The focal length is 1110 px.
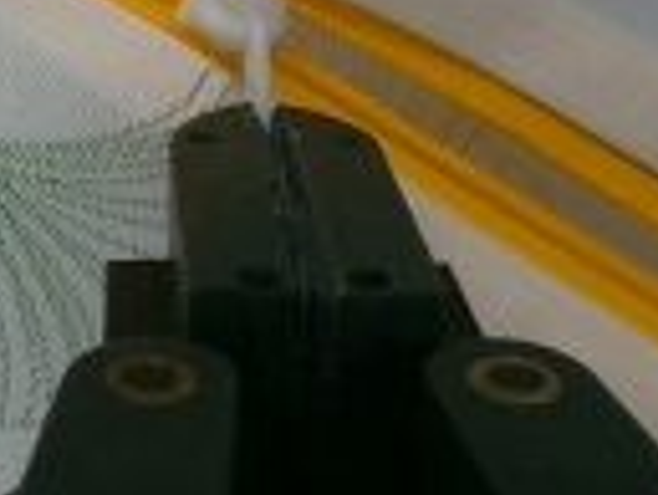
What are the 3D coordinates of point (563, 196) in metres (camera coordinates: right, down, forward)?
(0.028, -0.007, 0.143)

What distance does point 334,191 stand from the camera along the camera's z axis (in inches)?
3.54

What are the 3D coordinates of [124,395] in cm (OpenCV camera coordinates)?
(-1.3, 0.9, 6.9)

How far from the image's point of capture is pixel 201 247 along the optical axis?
82 millimetres

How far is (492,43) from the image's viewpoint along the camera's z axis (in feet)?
0.46

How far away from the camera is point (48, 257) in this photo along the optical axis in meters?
0.14

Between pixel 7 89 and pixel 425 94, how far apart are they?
0.06 metres

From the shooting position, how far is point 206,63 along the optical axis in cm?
14.1

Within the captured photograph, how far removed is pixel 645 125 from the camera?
142 mm

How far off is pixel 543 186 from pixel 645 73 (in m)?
0.02

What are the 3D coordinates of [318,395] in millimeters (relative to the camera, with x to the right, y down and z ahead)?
(-1, 10, 80)

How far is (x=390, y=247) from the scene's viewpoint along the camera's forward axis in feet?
0.28

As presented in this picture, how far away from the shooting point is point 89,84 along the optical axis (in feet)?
0.47

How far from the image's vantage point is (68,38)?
5.60 inches
